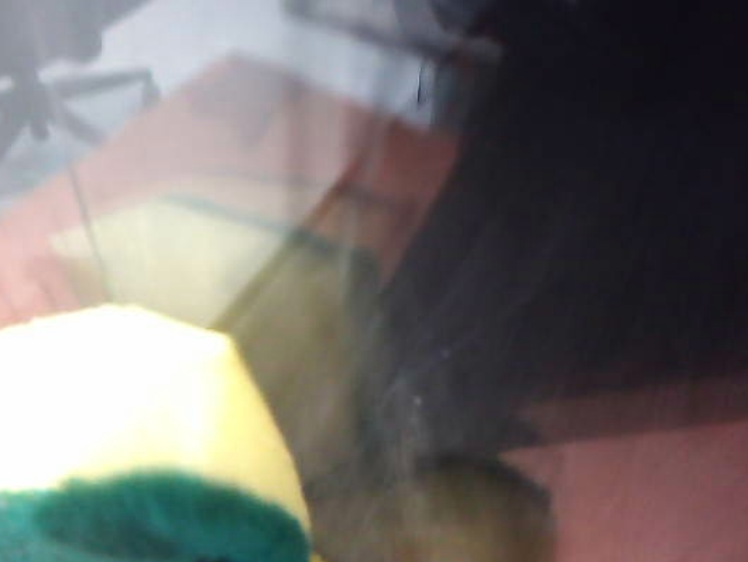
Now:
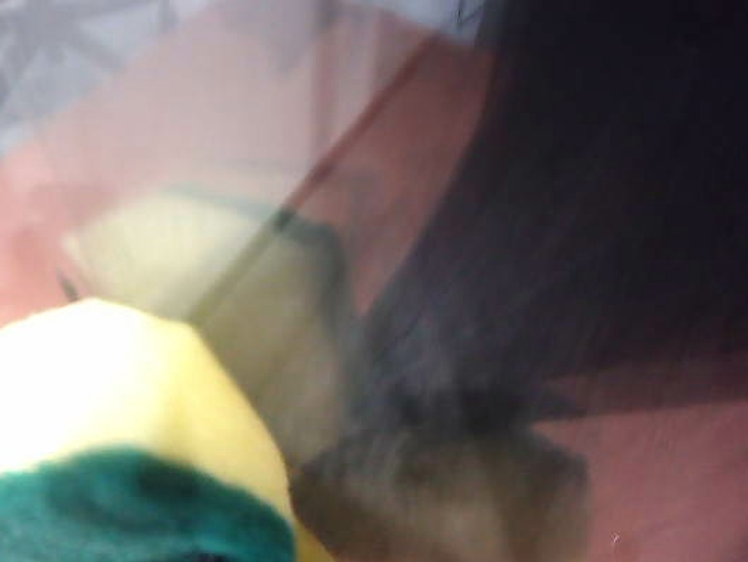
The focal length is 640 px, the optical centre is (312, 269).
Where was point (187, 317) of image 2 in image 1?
hidden
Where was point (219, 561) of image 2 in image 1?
on the gripper
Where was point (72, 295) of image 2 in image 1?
hidden
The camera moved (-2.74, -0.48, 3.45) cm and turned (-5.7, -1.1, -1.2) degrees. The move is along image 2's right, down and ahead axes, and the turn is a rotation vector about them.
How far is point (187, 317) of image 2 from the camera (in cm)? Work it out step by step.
Same point in image 1: hidden, so can't triangulate
Depth by eye ≈ 42.4 cm
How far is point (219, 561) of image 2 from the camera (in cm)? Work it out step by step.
Same point in image 1: it moves with the camera, so can't triangulate
Depth by eye ≈ 8.6 cm
